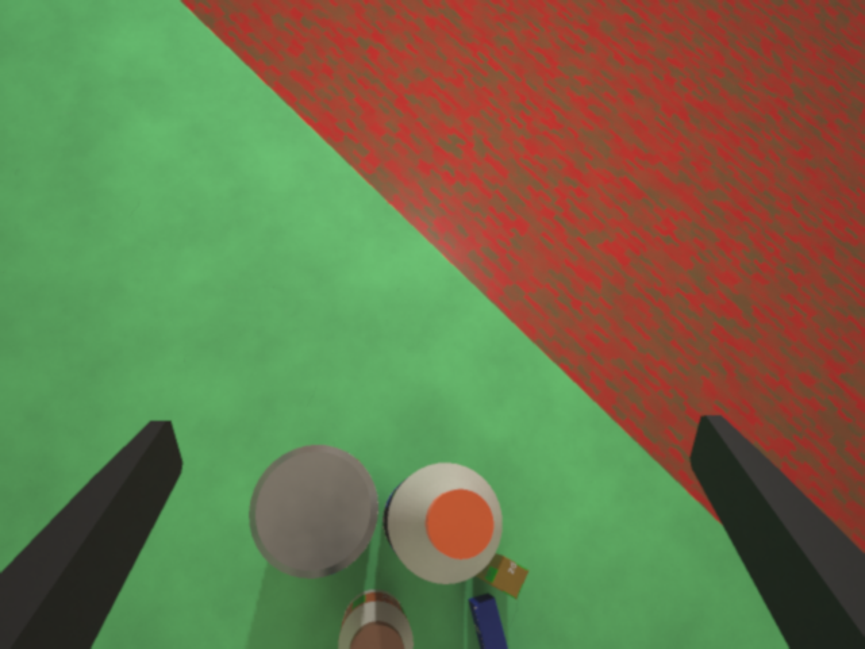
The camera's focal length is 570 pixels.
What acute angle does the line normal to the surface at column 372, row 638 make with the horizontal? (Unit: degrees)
90°
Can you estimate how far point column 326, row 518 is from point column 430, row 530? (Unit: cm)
6.5 cm
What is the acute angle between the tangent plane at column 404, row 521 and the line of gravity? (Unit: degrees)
28°
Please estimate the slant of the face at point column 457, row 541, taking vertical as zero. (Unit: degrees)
90°
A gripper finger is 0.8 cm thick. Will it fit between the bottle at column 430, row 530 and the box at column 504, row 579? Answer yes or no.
yes
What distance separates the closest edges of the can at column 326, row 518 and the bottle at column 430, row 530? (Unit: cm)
0.6 cm
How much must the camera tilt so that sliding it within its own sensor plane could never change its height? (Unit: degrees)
19°
